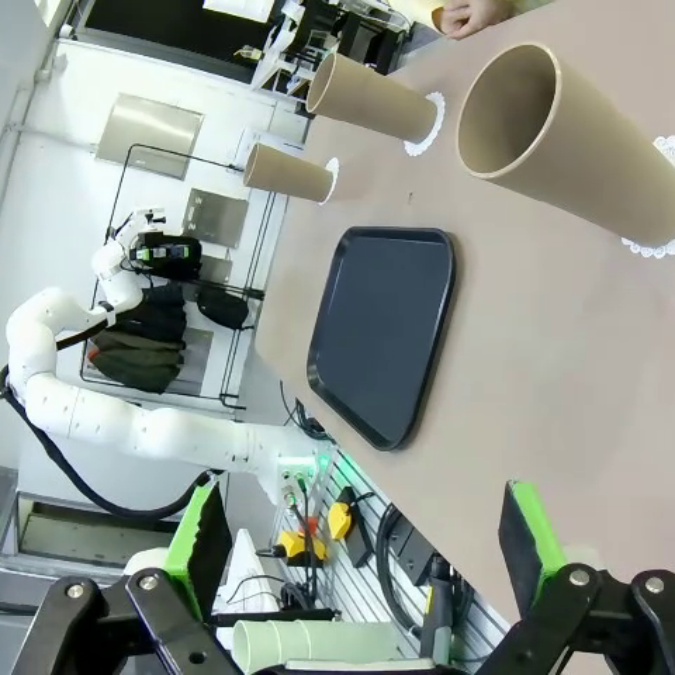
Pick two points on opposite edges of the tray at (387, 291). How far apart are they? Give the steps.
True size ≈ 26.4 cm
Edge pixels: (354, 428), (403, 229)
Size in pixels = √((403 - 354)² + (428 - 229)²) = 205 px
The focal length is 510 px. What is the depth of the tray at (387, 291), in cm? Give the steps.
Distance = focal length × true size / size in pixels = 510 × 26.4 / 205 = 65.7 cm
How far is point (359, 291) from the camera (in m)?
0.735
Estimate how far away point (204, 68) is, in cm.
378.8
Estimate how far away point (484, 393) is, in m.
0.462
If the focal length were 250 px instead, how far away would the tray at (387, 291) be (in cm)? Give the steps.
Distance = focal length × true size / size in pixels = 250 × 26.4 / 205 = 32.2 cm
